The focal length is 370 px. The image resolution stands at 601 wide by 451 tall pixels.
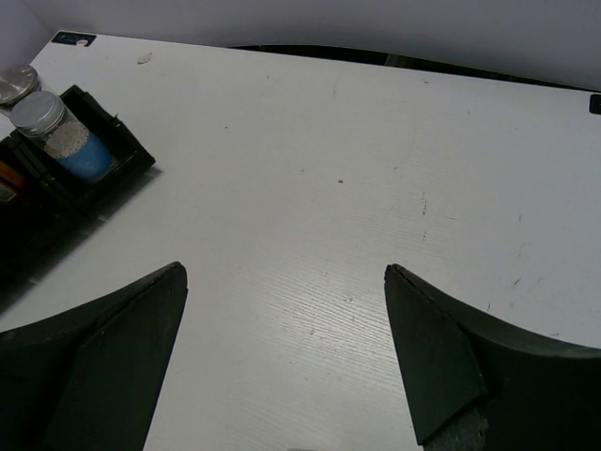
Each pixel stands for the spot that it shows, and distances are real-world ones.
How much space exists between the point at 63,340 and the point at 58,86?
80.1 cm

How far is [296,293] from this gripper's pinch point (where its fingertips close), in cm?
28.4

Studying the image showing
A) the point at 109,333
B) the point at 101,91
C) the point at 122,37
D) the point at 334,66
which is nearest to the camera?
the point at 109,333

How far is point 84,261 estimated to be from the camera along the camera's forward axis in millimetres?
502

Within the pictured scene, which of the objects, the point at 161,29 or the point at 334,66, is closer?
the point at 334,66

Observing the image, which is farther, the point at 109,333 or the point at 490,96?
the point at 490,96

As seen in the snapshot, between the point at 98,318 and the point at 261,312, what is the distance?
0.35 m

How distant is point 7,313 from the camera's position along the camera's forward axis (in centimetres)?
48.8

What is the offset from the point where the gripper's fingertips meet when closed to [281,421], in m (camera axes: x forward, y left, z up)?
(0.221, 0.014, -0.176)

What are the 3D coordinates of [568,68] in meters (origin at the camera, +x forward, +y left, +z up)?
(0.488, -0.360, 0.219)

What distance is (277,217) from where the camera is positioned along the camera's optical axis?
0.48 meters

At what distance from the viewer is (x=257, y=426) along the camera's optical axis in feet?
1.22

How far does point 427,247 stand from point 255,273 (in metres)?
0.20

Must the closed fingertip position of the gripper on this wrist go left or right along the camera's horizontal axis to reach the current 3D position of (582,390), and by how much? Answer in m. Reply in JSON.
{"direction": "right", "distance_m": 0.045}

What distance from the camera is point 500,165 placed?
454 millimetres

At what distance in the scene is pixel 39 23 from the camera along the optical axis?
2.556ft

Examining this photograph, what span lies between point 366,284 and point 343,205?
0.353 feet

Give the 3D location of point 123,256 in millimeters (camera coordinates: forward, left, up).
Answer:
(495, 240, -34)

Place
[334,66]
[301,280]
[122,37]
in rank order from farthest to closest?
[122,37] → [334,66] → [301,280]

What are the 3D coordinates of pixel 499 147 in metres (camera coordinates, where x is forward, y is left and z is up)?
(0.465, -0.253, 0.106)

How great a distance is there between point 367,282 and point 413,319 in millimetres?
310

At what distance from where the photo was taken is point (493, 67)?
0.53 meters

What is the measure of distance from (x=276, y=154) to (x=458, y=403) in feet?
1.55

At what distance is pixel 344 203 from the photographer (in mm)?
469

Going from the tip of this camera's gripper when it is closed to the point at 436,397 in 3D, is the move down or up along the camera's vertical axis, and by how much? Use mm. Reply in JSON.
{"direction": "down", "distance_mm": 27}

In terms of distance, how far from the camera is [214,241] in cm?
47.9
